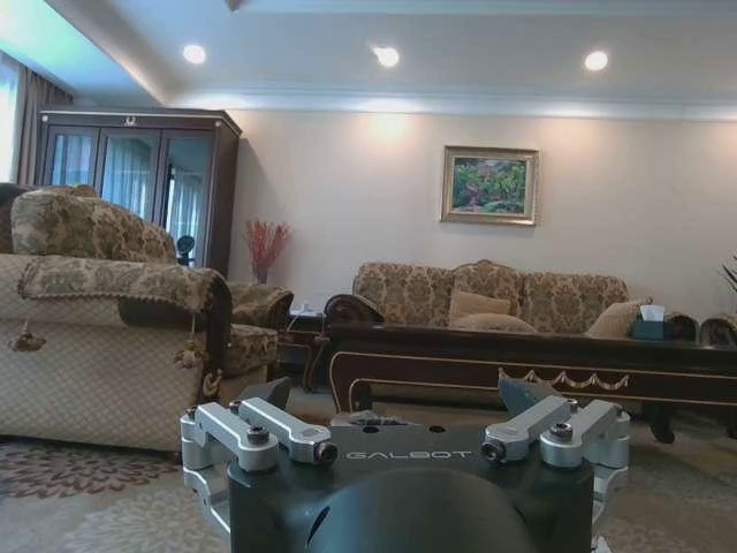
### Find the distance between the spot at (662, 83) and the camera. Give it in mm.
3607 millimetres.

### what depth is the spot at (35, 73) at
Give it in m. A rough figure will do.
3.69 metres.

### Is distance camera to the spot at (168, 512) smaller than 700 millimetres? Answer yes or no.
No.

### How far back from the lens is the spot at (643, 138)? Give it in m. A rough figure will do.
3.77 metres.

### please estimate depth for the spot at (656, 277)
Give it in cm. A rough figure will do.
366 centimetres.

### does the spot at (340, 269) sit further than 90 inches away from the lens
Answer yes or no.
Yes.

